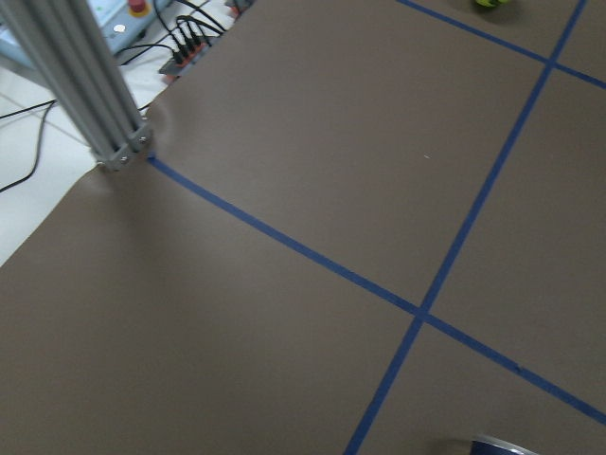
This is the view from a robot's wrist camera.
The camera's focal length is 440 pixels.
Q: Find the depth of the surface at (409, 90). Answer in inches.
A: I'd estimate 22.2in.
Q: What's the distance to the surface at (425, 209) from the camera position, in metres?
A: It's about 0.495m away.
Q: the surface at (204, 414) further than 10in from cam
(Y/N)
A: Y.
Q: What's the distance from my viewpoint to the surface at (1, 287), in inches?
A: Looks like 17.9in.
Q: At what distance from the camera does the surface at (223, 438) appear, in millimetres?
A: Estimated at 399mm.
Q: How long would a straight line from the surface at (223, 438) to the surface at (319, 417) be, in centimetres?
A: Approximately 8.9cm.
